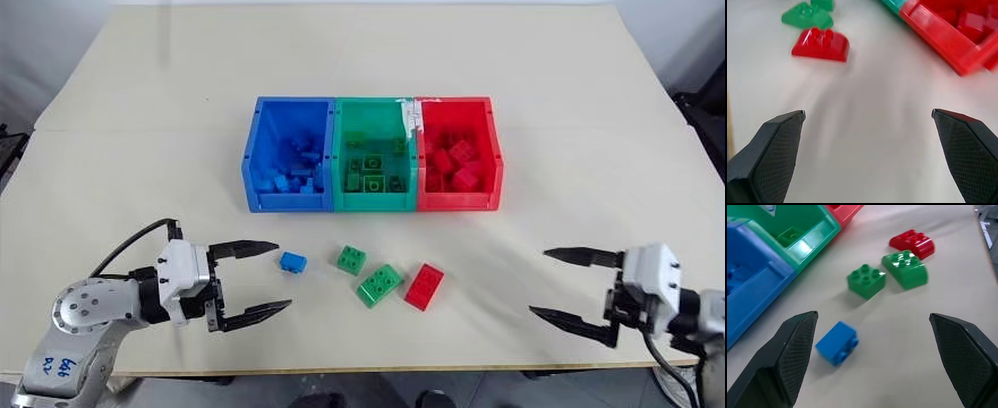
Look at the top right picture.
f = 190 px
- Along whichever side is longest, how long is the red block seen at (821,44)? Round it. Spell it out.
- Two inches.
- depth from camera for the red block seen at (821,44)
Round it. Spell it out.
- Eight inches.
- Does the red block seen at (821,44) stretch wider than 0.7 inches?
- Yes.
